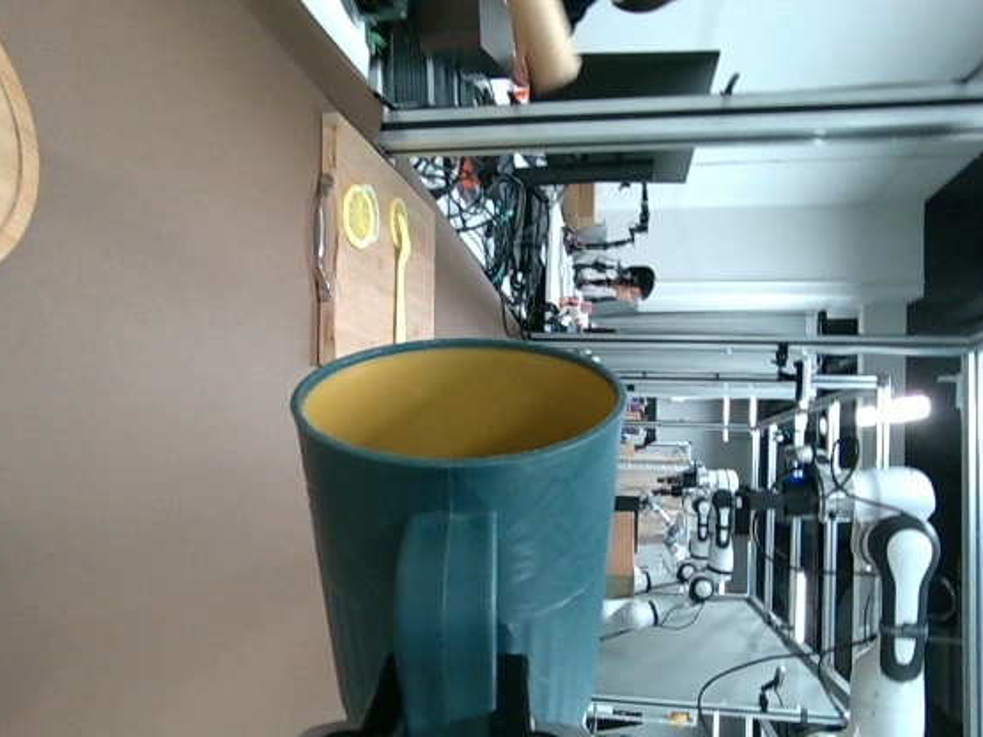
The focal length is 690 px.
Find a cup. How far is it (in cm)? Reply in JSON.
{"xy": [431, 592], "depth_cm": 11.3}
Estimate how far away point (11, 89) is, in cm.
31.1
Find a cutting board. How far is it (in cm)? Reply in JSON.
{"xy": [356, 318], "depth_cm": 68.9}
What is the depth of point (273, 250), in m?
0.56
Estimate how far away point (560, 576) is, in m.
0.14
